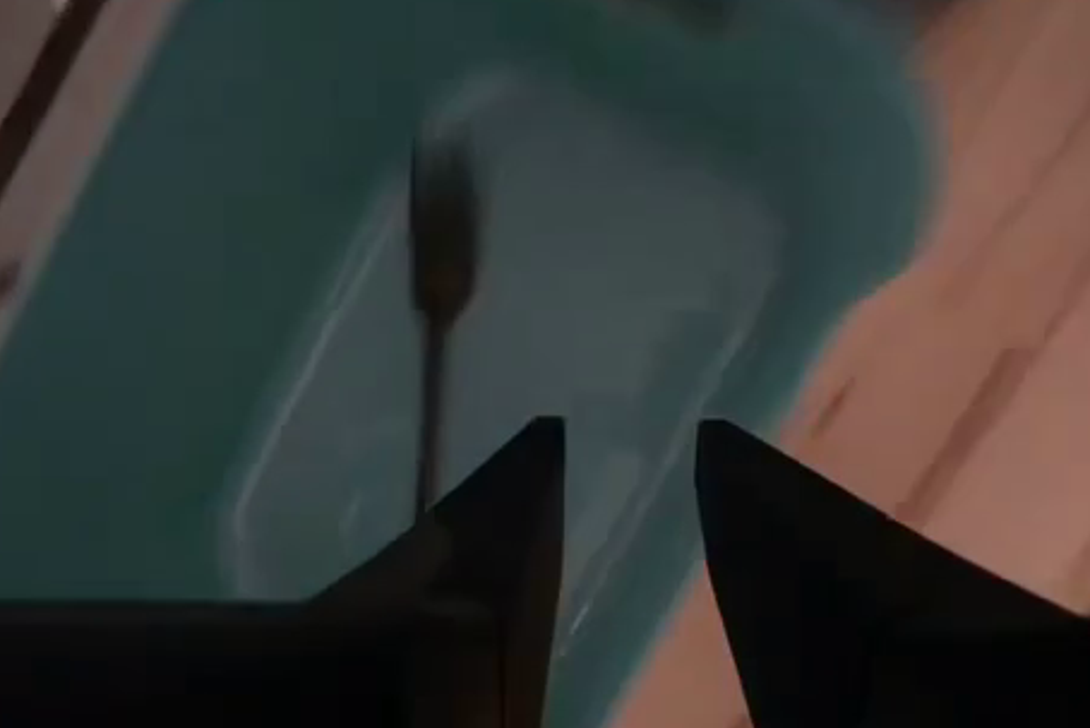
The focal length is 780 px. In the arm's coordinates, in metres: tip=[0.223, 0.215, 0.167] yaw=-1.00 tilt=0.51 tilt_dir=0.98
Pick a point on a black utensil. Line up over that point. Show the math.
Black utensil: at (440, 299)
Going straight down, the gripper lands at: (710, 437)
Error right in the picture ≈ -0.098 m
Error up in the picture ≈ 0.051 m
Picture right, in the arm's axes = (cos(yaw), sin(yaw)) = (cos(-1.00), sin(-1.00)) = (0.540, -0.841)
Picture up, in the arm's axes = (-sin(yaw), cos(yaw)) = (0.841, 0.540)
Move = error right * picture right + error up * picture up = -0.098 * (0.540, -0.841) + 0.051 * (0.841, 0.540) = (-0.010, 0.110) m
Target = tip + move = (0.223, 0.215) + (-0.010, 0.110) = (0.213, 0.325) m
Length of the move = sqrt((-0.010)^2 + 0.110^2) = 0.110 m
Lined up before moving (within 0.02 m)? 0.110 >= 0.02, so no
